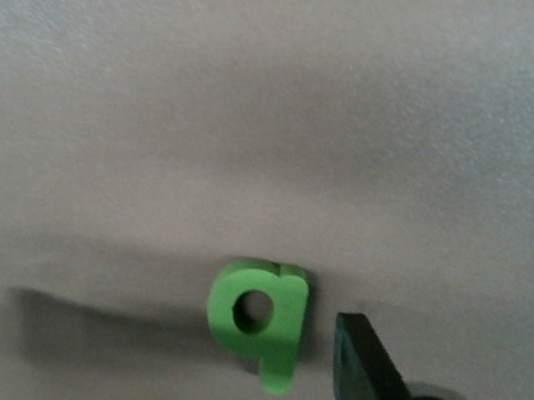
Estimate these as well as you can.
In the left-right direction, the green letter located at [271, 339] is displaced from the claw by 29 millimetres to the right.
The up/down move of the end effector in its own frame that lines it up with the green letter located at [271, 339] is 7 millimetres up.
